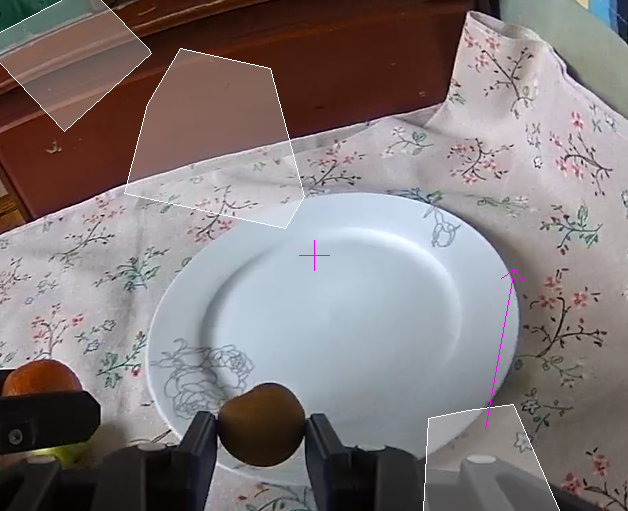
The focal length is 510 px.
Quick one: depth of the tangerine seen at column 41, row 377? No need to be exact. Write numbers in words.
Sixteen centimetres.
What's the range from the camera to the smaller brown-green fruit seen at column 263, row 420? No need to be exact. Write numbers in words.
Thirteen centimetres.
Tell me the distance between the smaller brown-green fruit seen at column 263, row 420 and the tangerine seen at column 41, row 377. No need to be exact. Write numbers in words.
Nine centimetres.
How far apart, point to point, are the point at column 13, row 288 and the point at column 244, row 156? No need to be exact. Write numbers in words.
Twenty-three centimetres.
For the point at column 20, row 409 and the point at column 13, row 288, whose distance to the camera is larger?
The point at column 13, row 288.
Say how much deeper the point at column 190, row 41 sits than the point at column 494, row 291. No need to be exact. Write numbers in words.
Ten centimetres.
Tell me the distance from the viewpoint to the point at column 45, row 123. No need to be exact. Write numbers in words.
Thirty-eight centimetres.
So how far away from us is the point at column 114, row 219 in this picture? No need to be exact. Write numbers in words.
Forty-one centimetres.
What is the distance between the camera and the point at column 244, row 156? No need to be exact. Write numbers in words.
Forty-two centimetres.
